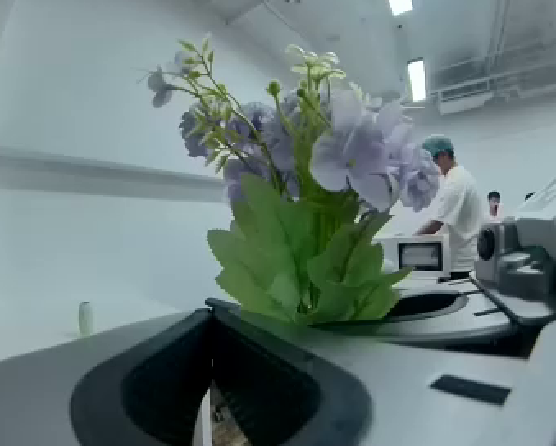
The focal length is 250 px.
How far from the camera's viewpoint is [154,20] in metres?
1.095

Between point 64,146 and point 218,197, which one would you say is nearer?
point 64,146

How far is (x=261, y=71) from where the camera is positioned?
2059mm

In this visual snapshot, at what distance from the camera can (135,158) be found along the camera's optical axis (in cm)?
105.3

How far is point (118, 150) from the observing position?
38.33 inches

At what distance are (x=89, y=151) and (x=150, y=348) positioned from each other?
1156 mm

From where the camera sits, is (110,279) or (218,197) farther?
(218,197)

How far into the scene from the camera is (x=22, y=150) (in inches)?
23.40

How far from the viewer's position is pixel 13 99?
53.3 cm

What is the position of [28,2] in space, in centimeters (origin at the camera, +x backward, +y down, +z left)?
(-47.2, -101.1, 105.2)

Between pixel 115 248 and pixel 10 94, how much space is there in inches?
33.84

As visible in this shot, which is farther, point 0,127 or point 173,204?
point 173,204

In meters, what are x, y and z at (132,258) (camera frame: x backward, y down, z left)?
(-1.108, 0.199, 0.725)

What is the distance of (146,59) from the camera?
1072mm

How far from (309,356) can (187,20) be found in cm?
200.9

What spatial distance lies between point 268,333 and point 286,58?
2.907 metres

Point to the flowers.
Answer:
[307, 202]

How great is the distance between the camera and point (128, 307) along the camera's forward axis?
0.994 meters
